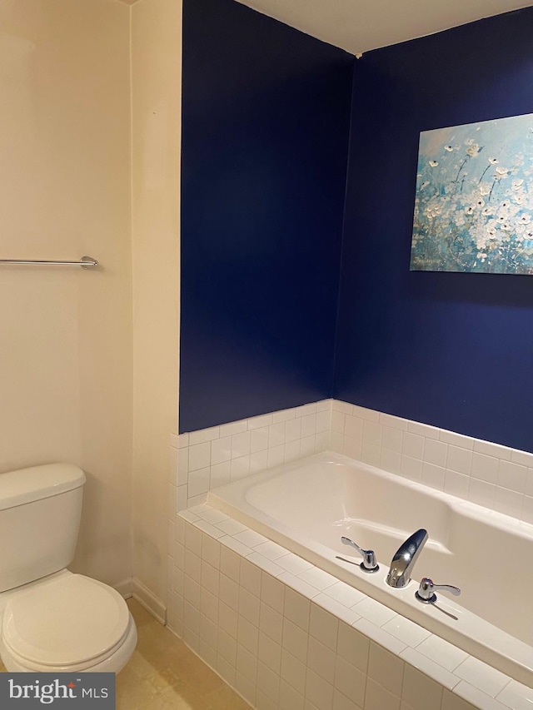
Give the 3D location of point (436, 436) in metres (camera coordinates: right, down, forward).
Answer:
(0.73, 0.35, 2.38)

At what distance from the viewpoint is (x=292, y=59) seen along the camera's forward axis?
228 cm

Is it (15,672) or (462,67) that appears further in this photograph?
(462,67)

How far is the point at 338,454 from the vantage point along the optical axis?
277cm

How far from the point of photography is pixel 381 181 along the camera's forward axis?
98.2 inches

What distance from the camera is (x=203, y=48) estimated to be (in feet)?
6.45

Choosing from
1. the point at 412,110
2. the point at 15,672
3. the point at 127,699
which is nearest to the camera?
the point at 15,672

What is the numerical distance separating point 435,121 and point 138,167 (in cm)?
123

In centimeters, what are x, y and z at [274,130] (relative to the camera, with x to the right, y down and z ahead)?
(3, -92, 227)

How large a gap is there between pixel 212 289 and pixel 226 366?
328mm

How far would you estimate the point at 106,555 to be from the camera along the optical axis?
237cm

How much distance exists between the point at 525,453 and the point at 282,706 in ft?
4.10

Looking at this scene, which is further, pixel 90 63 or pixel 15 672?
pixel 90 63

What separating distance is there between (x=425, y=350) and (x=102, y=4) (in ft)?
6.05

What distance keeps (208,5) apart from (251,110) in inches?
14.8

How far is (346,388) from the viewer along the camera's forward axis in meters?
2.75

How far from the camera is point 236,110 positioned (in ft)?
6.93

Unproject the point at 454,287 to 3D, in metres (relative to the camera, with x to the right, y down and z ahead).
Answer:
(0.77, -0.28, 2.27)

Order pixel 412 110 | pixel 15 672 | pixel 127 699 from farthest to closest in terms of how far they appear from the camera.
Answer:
pixel 412 110
pixel 127 699
pixel 15 672

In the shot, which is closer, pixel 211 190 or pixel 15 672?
pixel 15 672

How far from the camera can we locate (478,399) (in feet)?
7.34

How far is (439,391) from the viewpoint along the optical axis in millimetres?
2363

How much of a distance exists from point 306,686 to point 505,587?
0.84 meters
